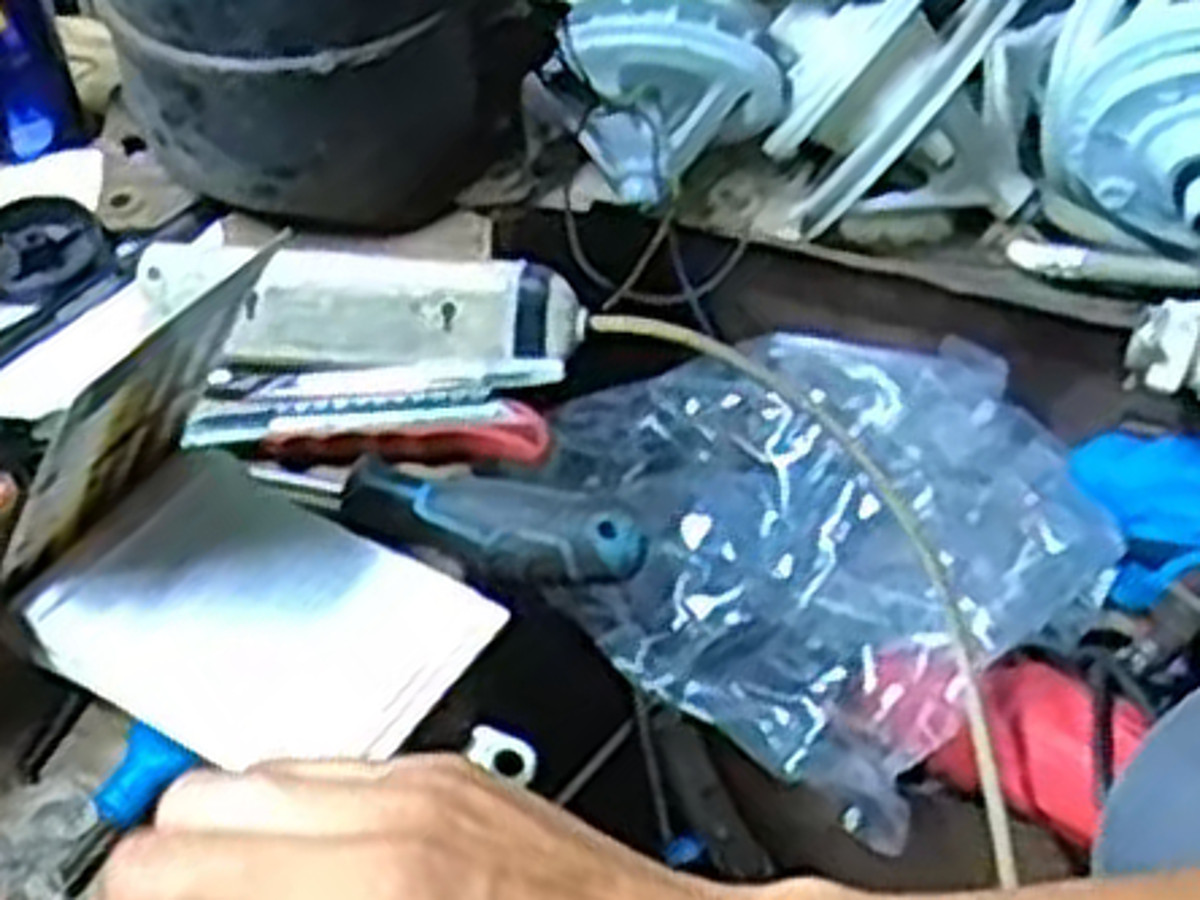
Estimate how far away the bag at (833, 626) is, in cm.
82.0
